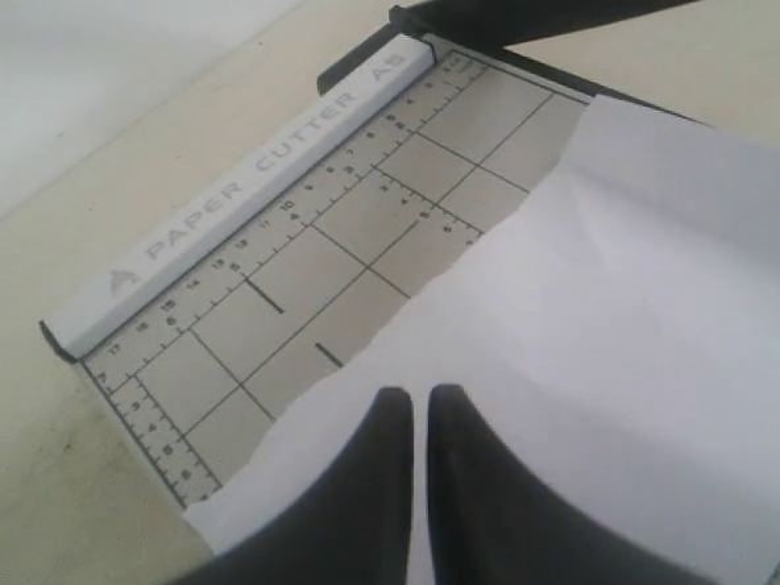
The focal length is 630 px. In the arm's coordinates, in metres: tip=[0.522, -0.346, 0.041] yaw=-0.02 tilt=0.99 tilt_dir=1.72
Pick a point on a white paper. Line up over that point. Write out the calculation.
White paper: at (642, 330)
Spot straight below the gripper: (441, 493)
Offset right in the image ≈ 0.052 m
Offset up in the image ≈ 0.038 m
Image right, in the arm's axes = (cos(yaw), sin(yaw)) = (cos(-0.02), sin(-0.02)) = (1.000, -0.020)
Image up, in the arm's axes = (-sin(yaw), cos(yaw)) = (0.020, 1.000)
Move = offset right · image right + offset up · image up = 0.052 · (1.000, -0.020) + 0.038 · (0.020, 1.000) = (0.053, 0.037) m
Goal = tip + move = (0.522, -0.346) + (0.053, 0.037) = (0.575, -0.309) m
Length of the move = √(0.053² + 0.037²) = 0.065 m
Lined up before moving (within 0.02 m)? 0.065 ≥ 0.02, so no
